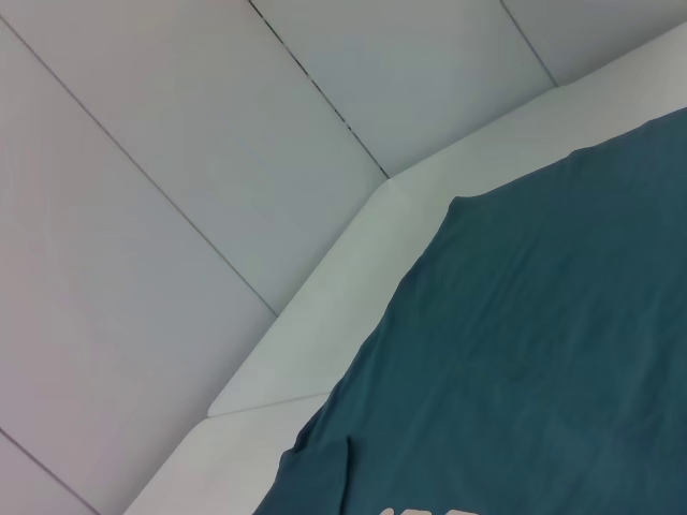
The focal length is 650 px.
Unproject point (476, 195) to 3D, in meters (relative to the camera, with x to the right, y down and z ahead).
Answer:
(0.169, -0.087, 0.868)

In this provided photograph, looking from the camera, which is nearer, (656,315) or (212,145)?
(656,315)

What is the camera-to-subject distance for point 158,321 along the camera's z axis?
3.223ft

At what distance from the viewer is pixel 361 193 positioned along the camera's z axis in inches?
50.12

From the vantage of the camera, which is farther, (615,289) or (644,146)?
(644,146)

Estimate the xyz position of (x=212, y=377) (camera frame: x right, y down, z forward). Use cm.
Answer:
(-21.5, 18.3, 102.4)

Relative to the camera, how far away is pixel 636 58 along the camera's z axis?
870mm

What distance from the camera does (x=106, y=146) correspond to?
971 mm

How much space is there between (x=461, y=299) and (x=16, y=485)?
0.61 metres

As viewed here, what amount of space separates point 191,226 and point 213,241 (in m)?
0.04

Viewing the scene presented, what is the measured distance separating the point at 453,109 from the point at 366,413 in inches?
26.90

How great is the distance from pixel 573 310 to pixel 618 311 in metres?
0.04

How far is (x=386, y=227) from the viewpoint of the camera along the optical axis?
104.9 cm

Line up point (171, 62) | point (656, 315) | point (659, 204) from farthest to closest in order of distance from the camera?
point (171, 62) > point (659, 204) > point (656, 315)

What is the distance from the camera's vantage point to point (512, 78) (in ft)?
3.43

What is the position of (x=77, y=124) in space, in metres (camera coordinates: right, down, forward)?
(-0.392, -0.197, 0.950)

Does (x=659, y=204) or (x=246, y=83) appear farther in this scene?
(x=246, y=83)

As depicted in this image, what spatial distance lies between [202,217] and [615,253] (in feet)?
2.28

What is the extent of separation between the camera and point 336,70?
1.19m

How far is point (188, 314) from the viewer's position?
1.01m

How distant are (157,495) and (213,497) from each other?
174mm

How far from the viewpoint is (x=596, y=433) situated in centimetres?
38.4

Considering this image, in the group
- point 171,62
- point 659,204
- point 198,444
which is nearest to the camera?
point 659,204
